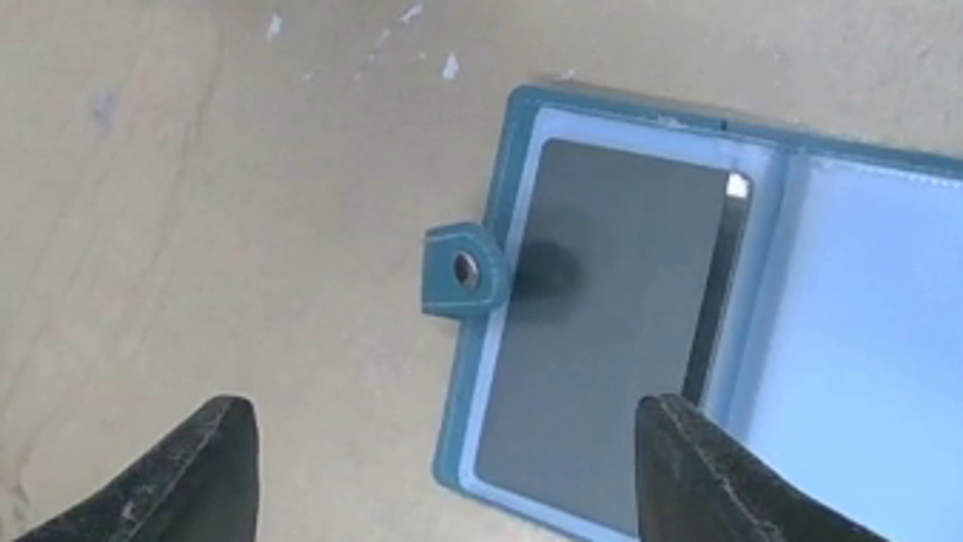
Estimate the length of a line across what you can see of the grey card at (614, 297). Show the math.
Physical size: about 8.6 cm
Opposite edges: (565, 511), (647, 158)
Apparent size = sqrt((647 - 565)^2 + (511 - 158)^2) = 362 px
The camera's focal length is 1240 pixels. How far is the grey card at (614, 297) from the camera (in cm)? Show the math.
Distance from the camera = focal length * physical size / apparent size = 1240 * 8.6 / 362 = 29.5 cm
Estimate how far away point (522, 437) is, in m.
0.31
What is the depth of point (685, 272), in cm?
28.1
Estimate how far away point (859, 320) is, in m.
0.26
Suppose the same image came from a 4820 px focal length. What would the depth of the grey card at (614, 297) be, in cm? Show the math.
Distance from the camera = focal length * physical size / apparent size = 4820 * 8.6 / 362 = 114.5 cm
